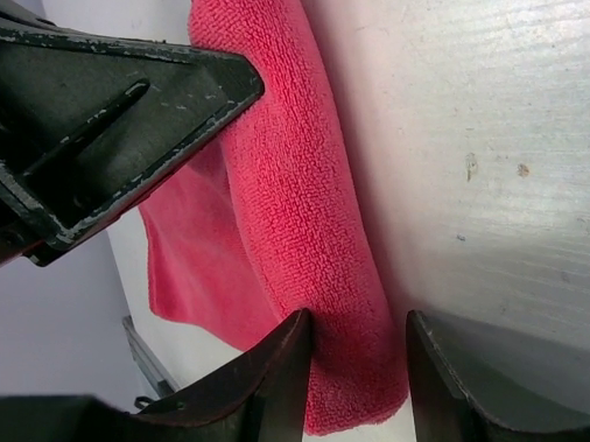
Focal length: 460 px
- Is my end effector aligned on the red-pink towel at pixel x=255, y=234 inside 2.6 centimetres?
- Nope.
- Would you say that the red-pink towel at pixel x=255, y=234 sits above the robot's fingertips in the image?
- Yep.
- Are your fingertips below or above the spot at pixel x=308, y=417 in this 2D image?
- Above.
